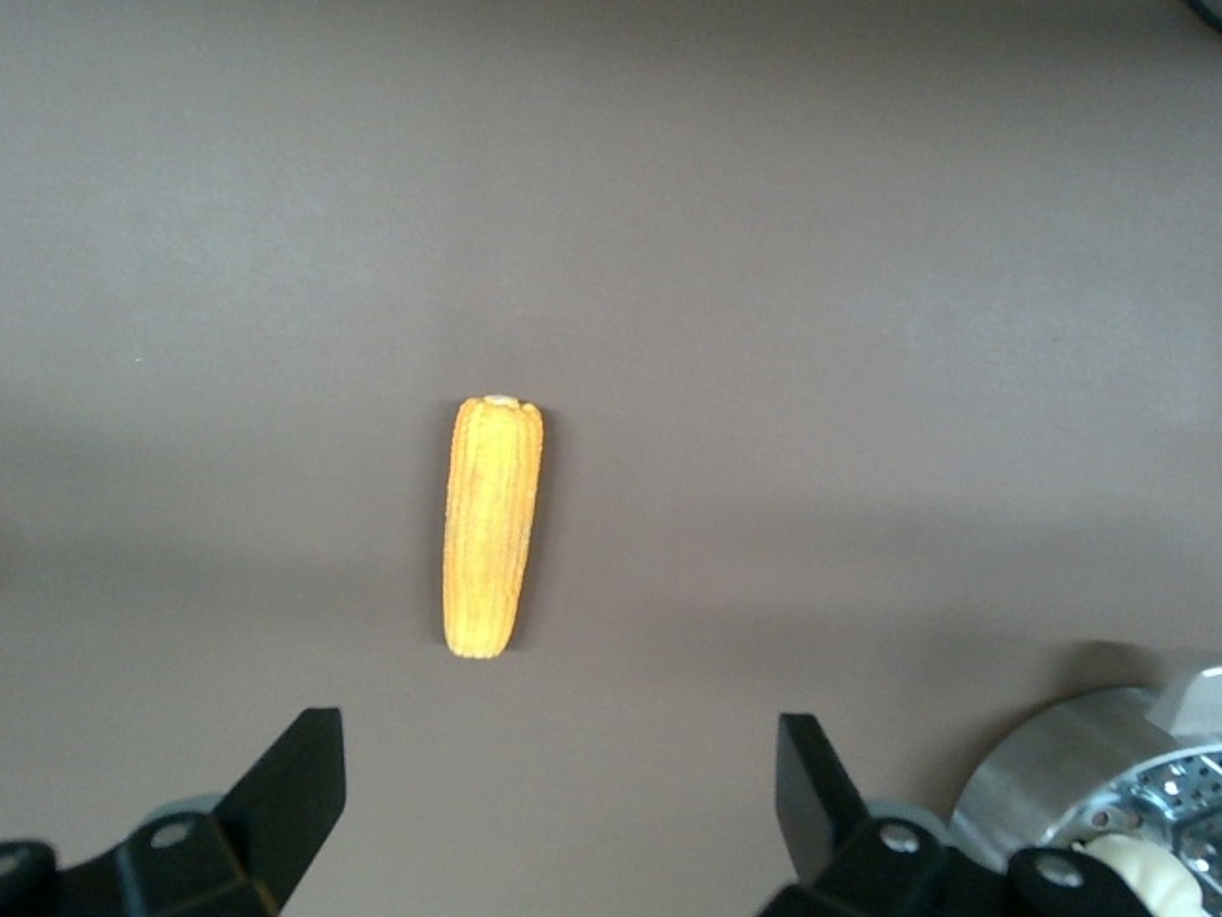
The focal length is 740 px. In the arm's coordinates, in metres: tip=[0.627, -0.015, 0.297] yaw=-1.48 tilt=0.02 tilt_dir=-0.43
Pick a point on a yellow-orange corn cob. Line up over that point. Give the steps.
Yellow-orange corn cob: pixel (499, 430)
Going straight down, the gripper lands at: (590, 508)
Gap right in the picture ≈ -0.050 m
Gap up in the picture ≈ 0.052 m
Picture right, in the arm's axes = (cos(yaw), sin(yaw)) = (cos(-1.48), sin(-1.48)) = (0.091, -0.996)
Picture up, in the arm's axes = (-sin(yaw), cos(yaw)) = (0.996, 0.091)
Move = gap right × picture right + gap up × picture up = -0.050 × (0.091, -0.996) + 0.052 × (0.996, 0.091) = (0.047, 0.055) m
Goal = tip + move = (0.627, -0.015) + (0.047, 0.055) = (0.674, 0.040) m
Distance to move = √(0.047² + 0.055²) = 0.072 m
Lined up to begin with (within 0.02 m)? 0.072 ≥ 0.02, so no
